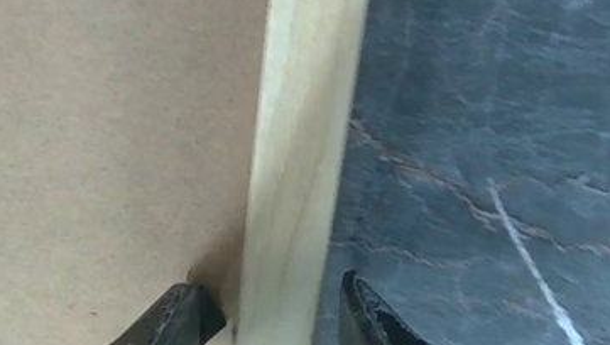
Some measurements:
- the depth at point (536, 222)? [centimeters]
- roughly 14.3 cm
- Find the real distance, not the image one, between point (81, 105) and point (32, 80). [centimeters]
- roughly 1.0 cm
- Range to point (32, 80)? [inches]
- roughly 5.4 in
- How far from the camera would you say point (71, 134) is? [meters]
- roughly 0.142 m
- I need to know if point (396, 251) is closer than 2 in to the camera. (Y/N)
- N
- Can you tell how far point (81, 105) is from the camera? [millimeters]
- roughly 139 mm
